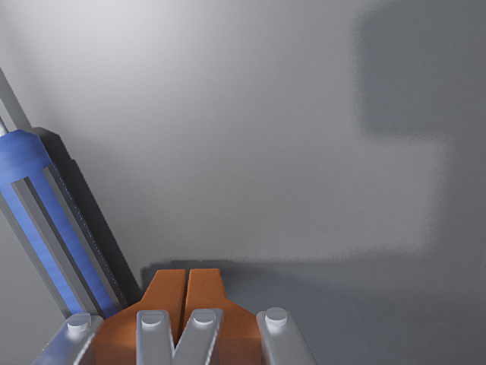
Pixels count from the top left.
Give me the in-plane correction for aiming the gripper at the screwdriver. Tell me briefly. You'd go 0.030 metres left and 0.025 metres up.
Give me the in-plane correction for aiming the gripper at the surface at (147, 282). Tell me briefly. You'd go 0.013 metres left and 0.001 metres up.
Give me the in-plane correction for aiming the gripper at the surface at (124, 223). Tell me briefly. You'd go 0.017 metres left and 0.020 metres up.
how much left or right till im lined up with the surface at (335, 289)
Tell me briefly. Just about 0.042 metres right.
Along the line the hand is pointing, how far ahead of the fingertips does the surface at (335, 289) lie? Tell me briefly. I'd say 0.005 metres.
